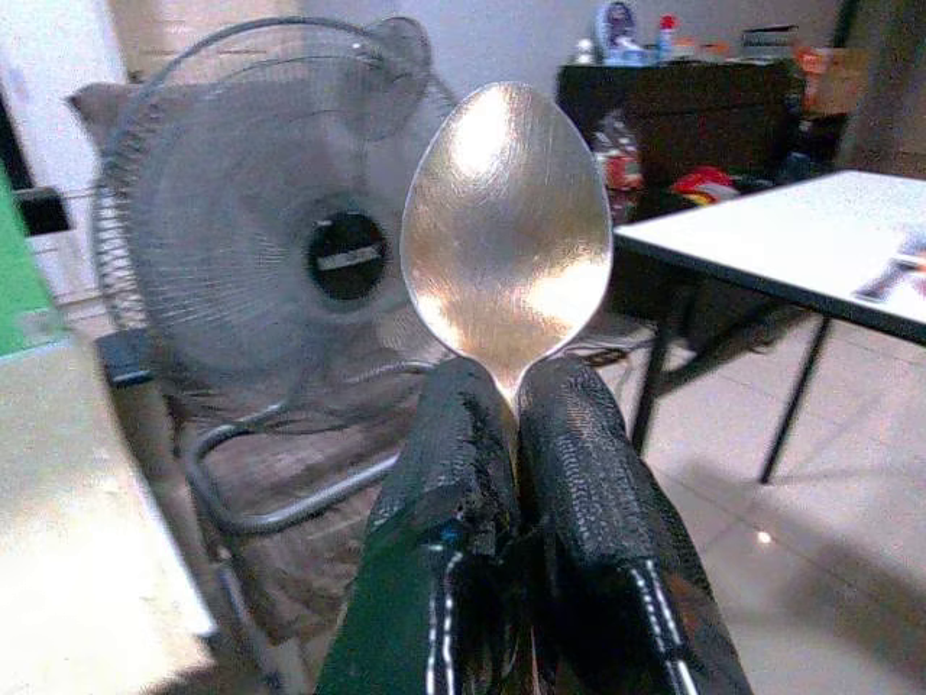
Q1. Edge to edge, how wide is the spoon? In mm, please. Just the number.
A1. 46

